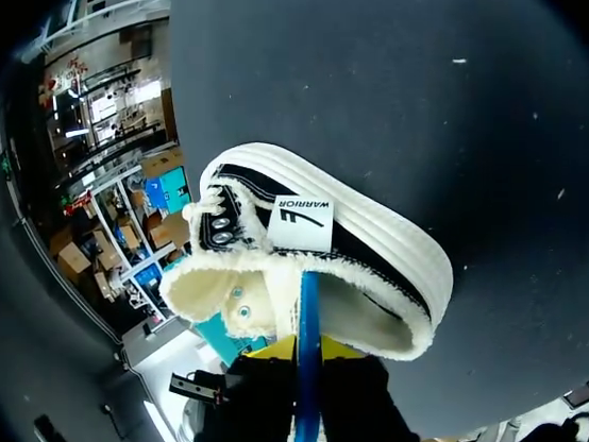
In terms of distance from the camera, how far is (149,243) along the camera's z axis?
2.558 meters

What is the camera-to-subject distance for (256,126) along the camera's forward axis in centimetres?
20.0

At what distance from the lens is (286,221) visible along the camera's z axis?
12.2cm

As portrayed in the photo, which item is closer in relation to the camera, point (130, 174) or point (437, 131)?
point (437, 131)

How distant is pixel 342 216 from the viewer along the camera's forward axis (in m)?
0.121

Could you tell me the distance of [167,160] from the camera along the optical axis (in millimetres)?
1381

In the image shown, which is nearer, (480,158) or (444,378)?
(480,158)

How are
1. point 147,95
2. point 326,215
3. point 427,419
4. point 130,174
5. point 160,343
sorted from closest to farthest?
point 326,215 → point 427,419 → point 130,174 → point 147,95 → point 160,343

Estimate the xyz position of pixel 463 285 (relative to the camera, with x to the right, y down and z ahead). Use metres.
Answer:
(0.105, 0.036, 0.105)

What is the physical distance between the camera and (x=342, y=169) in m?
0.148

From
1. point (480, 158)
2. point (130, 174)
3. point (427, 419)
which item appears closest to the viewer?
point (480, 158)

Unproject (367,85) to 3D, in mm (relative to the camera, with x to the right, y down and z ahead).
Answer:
(40, -79, 106)

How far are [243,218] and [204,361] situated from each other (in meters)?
3.735

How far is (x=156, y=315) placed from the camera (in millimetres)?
3235

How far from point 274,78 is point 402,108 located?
106 mm

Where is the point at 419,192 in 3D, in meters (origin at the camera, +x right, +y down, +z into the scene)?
(0.070, -0.018, 0.112)

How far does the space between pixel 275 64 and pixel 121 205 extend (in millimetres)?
2956

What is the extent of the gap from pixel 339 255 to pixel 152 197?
5.777 feet

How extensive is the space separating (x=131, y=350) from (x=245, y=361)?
190.86 inches

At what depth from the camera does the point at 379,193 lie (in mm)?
134

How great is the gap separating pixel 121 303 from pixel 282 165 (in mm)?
4556

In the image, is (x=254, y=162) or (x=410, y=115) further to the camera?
(x=254, y=162)

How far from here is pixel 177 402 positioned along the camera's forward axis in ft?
7.624
